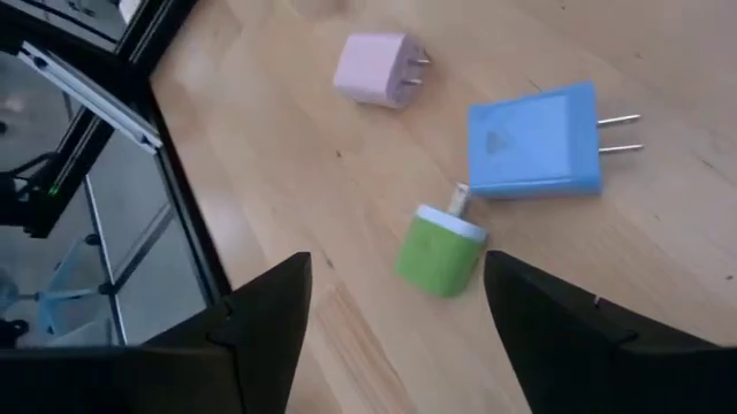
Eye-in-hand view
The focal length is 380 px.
Would the green block at (441, 248) go between two walls 7 cm apart?
Yes.
What's the distance from my viewpoint to the green block at (441, 248)?
17.8 cm.
